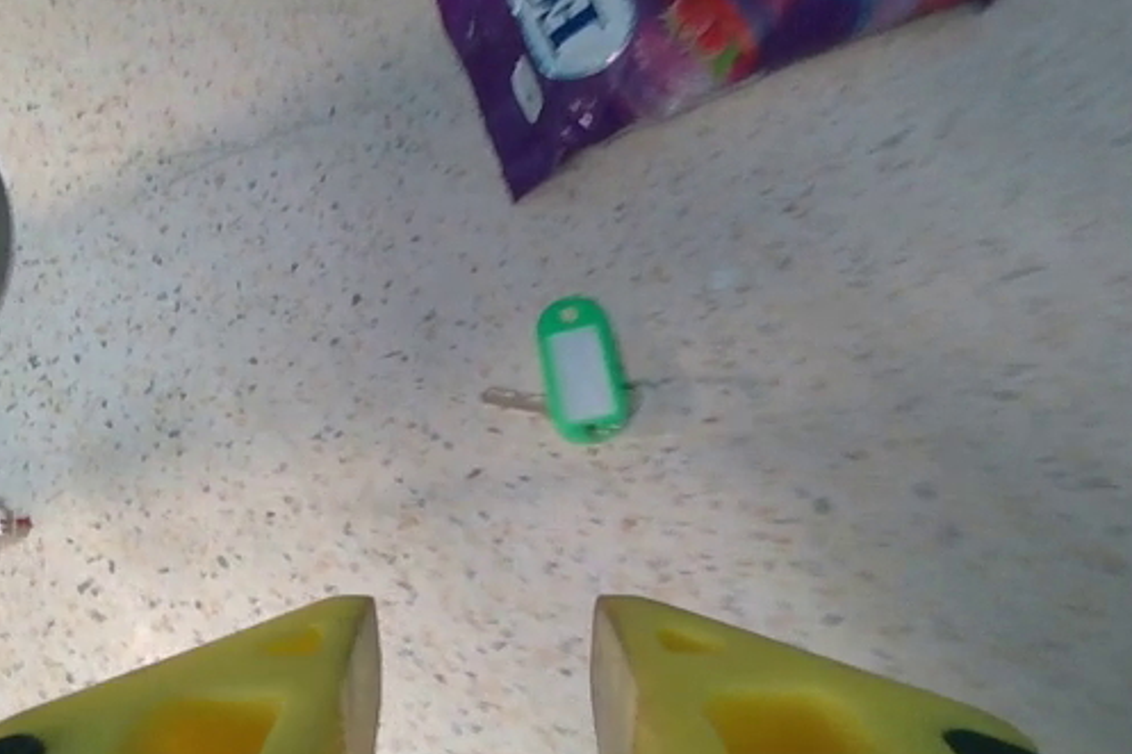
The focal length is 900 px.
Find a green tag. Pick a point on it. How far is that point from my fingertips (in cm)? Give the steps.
Where the fingertips would meet: at (485, 641), depth ≈ 9.3 cm
Green tag: at (588, 402), depth ≈ 26.2 cm
Ahead = object depth - fingertip depth = 26.2 - 9.3 = 16.9 cm
Right of the fingertips ≈ 3.3 cm
Down from the fingertips ≈ -0.8 cm
Total distance = sqrt(ahead^2 + right^2 + down^2) = sqrt(16.9^2 + 3.3^2 + (-0.8)^2) = 17.2 cm
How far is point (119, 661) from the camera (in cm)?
26.7
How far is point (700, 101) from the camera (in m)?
0.293
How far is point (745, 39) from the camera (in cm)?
27.9
